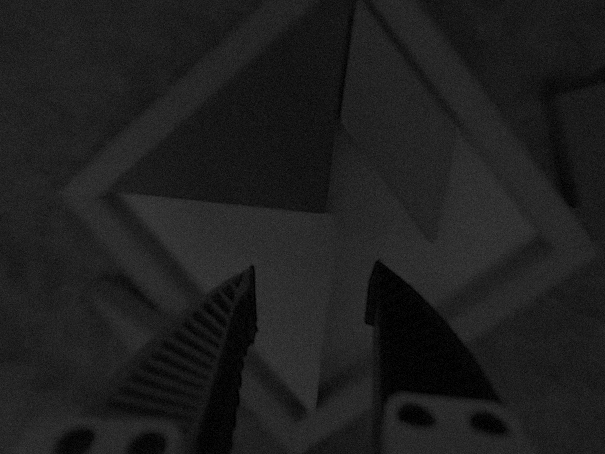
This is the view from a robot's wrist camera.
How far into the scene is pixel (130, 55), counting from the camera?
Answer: 12.3 centimetres
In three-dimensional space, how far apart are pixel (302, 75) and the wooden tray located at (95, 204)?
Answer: 7.0 centimetres
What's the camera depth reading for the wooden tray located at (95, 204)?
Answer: 12.6 centimetres
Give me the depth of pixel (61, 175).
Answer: 13.2 centimetres
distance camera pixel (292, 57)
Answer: 11.6 centimetres
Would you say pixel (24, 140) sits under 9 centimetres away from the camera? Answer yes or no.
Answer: no
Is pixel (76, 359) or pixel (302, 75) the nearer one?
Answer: pixel (302, 75)
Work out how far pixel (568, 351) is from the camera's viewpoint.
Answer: 13.5 centimetres
